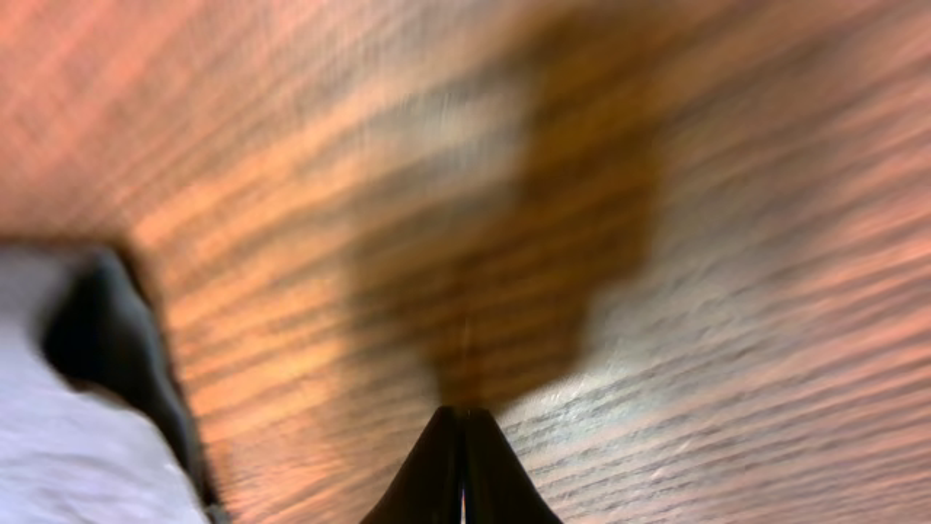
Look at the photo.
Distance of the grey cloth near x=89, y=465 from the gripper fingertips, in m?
0.103

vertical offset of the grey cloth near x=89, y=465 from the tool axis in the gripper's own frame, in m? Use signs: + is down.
0.029

